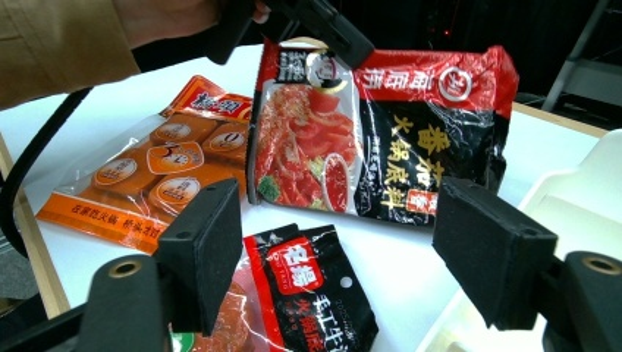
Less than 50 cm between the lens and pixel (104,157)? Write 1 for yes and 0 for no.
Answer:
1
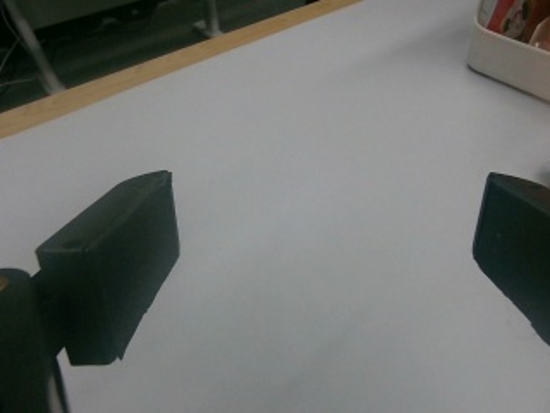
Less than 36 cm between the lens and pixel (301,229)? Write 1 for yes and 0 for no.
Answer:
1
